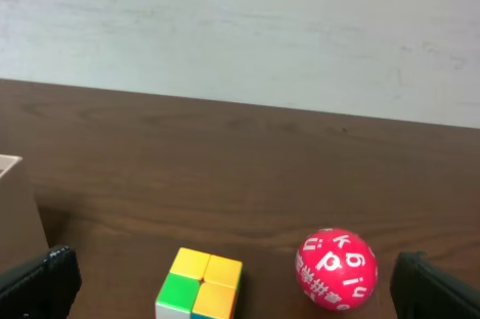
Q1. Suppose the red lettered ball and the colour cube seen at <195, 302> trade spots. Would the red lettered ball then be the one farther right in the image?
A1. No.

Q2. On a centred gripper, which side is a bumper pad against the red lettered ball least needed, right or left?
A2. Left.

